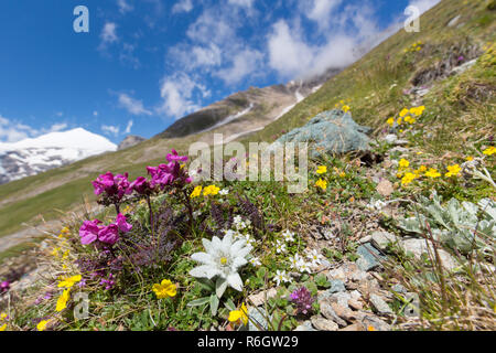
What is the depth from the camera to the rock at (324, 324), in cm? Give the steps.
Edge pixels: (311, 323), (337, 324)
Real size across the view ≈ 2.0 cm
Size in the image = √((337 - 311)² + (324 - 323)²) = 26 px
Focal length ≈ 210 px
Distance from the camera = focal length · real size / size in the image = 210 · 2.0 / 26 = 16.2 cm
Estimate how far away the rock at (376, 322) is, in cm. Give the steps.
Edge pixels: (362, 323), (389, 324)
Real size across the view ≈ 2.0 cm
Size in the image = √((389 - 362)² + (324 - 323)²) = 27 px
Distance from the camera = focal length · real size / size in the image = 210 · 2.0 / 27 = 15.6 cm
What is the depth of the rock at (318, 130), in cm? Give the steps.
Edge pixels: (276, 139), (370, 128)
Real size across the view ≈ 18.4 cm
Size in the image = √((370 - 276)² + (139 - 128)²) = 95 px
Distance from the camera = focal length · real size / size in the image = 210 · 18.4 / 95 = 40.7 cm
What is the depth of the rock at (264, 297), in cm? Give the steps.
Edge pixels: (249, 302), (277, 291)
Real size across the view ≈ 2.7 cm
Size in the image = √((277 - 249)² + (302 - 291)²) = 30 px
Distance from the camera = focal length · real size / size in the image = 210 · 2.7 / 30 = 18.9 cm
